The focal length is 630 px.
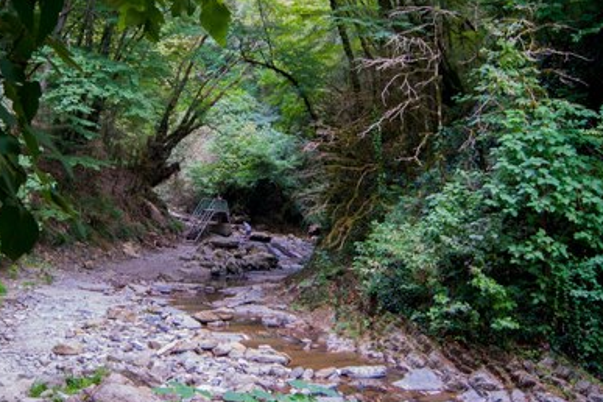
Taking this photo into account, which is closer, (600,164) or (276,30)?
(600,164)

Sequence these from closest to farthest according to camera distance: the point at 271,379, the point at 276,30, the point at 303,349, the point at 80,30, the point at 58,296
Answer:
the point at 271,379
the point at 303,349
the point at 58,296
the point at 276,30
the point at 80,30

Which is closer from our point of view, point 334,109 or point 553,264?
point 553,264

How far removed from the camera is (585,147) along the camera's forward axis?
766cm

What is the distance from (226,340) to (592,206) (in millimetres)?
4777

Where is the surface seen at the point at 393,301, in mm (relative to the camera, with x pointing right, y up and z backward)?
(1199, -1321, -8566)

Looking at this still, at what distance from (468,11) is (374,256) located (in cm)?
394

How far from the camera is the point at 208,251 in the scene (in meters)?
17.8

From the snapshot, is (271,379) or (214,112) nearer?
(271,379)

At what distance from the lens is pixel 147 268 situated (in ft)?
48.8

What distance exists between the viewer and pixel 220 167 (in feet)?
83.0

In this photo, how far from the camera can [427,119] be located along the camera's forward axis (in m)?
9.75

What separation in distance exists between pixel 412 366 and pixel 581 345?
1813mm

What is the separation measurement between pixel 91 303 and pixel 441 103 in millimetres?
6516

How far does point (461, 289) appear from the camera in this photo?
751 centimetres

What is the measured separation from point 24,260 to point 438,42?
877 cm

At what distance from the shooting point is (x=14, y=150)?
29.6 inches

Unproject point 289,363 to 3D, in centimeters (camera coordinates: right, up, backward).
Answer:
(-16, -196, -772)

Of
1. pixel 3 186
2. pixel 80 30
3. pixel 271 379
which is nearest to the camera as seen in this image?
pixel 3 186

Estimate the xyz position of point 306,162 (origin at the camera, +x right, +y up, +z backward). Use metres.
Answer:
(0.09, 0.83, -13.53)

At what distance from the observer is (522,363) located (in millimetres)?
6981

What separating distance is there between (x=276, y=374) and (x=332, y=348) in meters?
1.54

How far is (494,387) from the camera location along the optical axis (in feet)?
22.3
